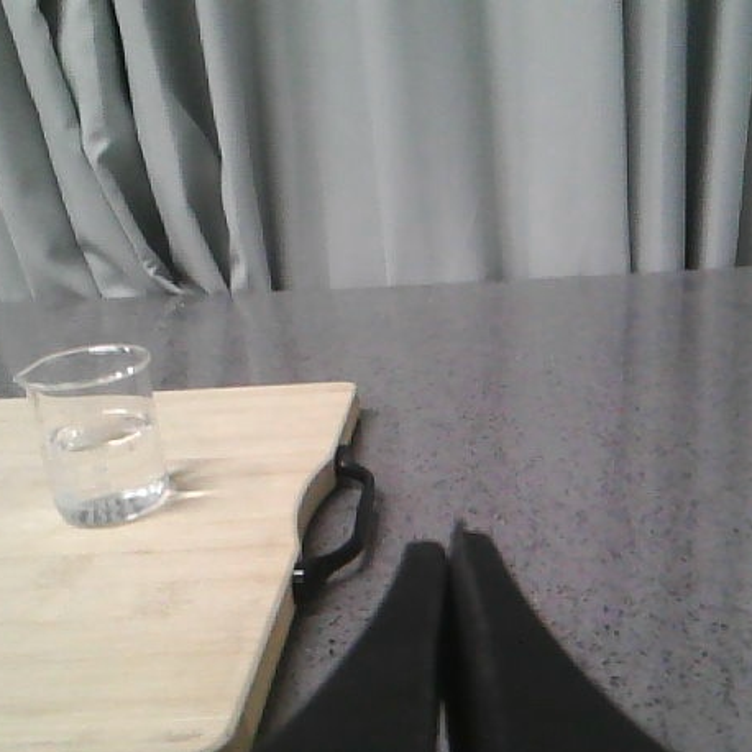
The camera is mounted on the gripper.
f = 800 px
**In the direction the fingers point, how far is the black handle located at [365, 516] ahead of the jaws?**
0.192 m

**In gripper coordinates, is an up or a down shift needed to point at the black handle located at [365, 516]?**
down

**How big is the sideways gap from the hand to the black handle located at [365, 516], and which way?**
0.035 m to the left

